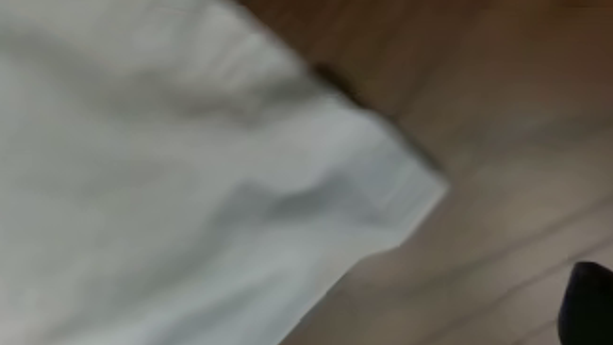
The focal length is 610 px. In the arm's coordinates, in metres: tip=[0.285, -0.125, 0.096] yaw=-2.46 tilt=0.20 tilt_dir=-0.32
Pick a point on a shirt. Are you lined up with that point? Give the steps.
Shirt: pixel (304, 191)
Where the gripper would land: (297, 104)
Gap right in the picture ≈ 0.003 m
Gap up in the picture ≈ -0.031 m
Picture right, in the arm's axes = (cos(yaw), sin(yaw)) = (cos(-2.46), sin(-2.46)) = (-0.777, -0.630)
Picture up, in the arm's axes = (-sin(yaw), cos(yaw)) = (0.630, -0.777)
Move = gap right × picture right + gap up × picture up = 0.003 × (-0.777, -0.630) + (-0.031) × (0.630, -0.777) = (-0.022, 0.022) m
Target = tip + move = (0.285, -0.125) + (-0.022, 0.022) = (0.263, -0.103) m
Length of the move = √((-0.022)² + 0.022²) = 0.031 m
Lined up (within 0.02 m)? 0.031 ≥ 0.02, so no
